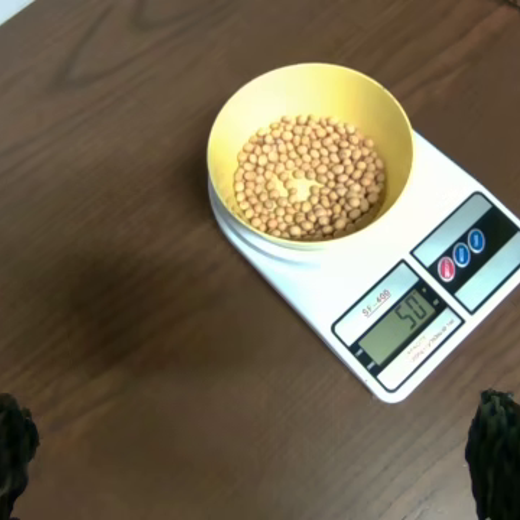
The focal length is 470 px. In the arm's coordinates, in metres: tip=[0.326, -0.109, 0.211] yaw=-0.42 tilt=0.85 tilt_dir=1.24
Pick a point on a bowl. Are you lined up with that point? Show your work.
Bowl: at (227, 137)
Spot straight below the gripper: (286, 443)
Offset right in the image ≈ -0.032 m
Offset up in the image ≈ 0.180 m
Image right, in the arm's axes = (cos(yaw), sin(yaw)) = (cos(-0.42), sin(-0.42)) = (0.913, -0.408)
Image up, in the arm's axes = (-sin(yaw), cos(yaw)) = (0.408, 0.913)
Move = offset right · image right + offset up · image up = -0.032 · (0.913, -0.408) + 0.180 · (0.408, 0.913) = (0.044, 0.177) m
New position = tip + move = (0.326, -0.109) + (0.044, 0.177) = (0.370, 0.068) m
Length of the move = √(0.044² + 0.177²) = 0.182 m
Lined up (within 0.02 m)? 0.182 ≥ 0.02, so no
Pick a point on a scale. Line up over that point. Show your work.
Scale: at (496, 217)
Spot straight below the gripper: (286, 443)
Offset right in the image ≈ 0.144 m
Offset up in the image ≈ 0.142 m
Image right, in the arm's axes = (cos(yaw), sin(yaw)) = (cos(-0.42), sin(-0.42)) = (0.913, -0.408)
Image up, in the arm's axes = (-sin(yaw), cos(yaw)) = (0.408, 0.913)
Move = offset right · image right + offset up · image up = 0.144 · (0.913, -0.408) + 0.142 · (0.408, 0.913) = (0.189, 0.071) m
New position = tip + move = (0.326, -0.109) + (0.189, 0.071) = (0.515, -0.038) m
Length of the move = √(0.189² + 0.071²) = 0.202 m
Lined up before moving (within 0.02 m)? 0.202 ≥ 0.02, so no
